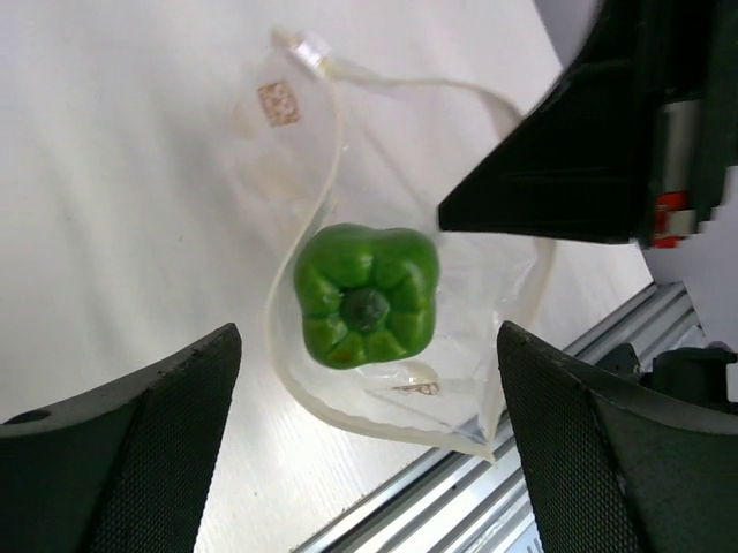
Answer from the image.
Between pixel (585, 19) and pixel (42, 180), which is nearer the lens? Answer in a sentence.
It looks like pixel (42, 180) is nearer.
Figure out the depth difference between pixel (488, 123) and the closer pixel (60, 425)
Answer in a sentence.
It's 18.1 in deeper.
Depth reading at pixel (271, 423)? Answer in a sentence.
Pixel (271, 423) sits about 12.7 in away.
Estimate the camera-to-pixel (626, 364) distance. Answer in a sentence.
I'd say 21.4 in.
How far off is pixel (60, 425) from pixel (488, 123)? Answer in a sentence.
I'd say 21.1 in.
